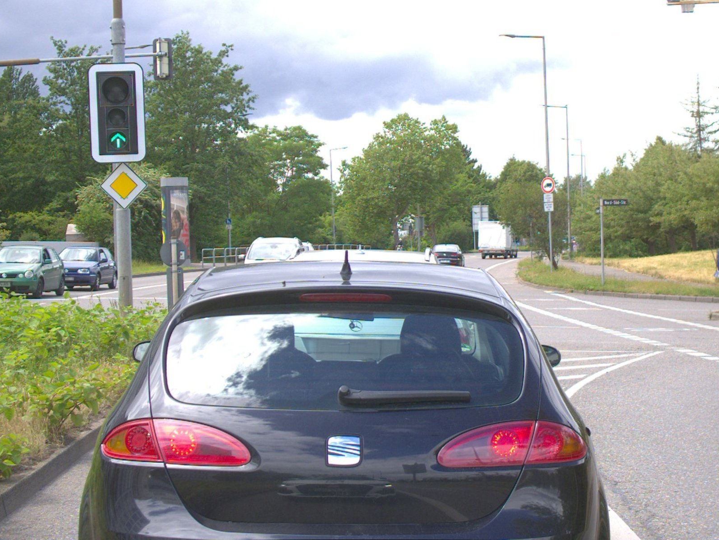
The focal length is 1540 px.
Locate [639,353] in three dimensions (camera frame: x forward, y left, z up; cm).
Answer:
(2147, -391, -116)

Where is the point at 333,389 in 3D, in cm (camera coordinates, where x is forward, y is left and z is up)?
(522, 9, -40)

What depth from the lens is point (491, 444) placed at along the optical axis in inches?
182

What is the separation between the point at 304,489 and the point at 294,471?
6cm

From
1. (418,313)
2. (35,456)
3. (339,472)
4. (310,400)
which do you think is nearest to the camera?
(339,472)

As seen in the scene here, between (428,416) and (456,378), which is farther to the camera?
(456,378)

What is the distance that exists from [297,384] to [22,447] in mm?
3972

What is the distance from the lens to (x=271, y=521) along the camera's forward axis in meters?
4.59

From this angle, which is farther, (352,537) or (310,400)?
(310,400)

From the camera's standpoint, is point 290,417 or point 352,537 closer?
point 352,537

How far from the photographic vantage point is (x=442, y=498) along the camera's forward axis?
473cm

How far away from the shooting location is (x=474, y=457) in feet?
15.4

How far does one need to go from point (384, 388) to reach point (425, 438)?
72 centimetres

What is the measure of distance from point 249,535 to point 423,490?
535 millimetres

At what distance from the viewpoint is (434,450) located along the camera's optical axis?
182 inches

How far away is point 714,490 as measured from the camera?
383 inches

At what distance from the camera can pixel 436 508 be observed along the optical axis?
4.58 meters

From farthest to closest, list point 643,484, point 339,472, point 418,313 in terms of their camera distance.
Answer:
point 643,484
point 418,313
point 339,472

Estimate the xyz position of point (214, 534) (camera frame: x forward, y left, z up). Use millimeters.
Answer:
(4595, 433, -783)

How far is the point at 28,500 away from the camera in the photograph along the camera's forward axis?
8.72 meters

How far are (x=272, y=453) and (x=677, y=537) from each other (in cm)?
419

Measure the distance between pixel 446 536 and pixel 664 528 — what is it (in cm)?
425

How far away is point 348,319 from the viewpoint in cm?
495
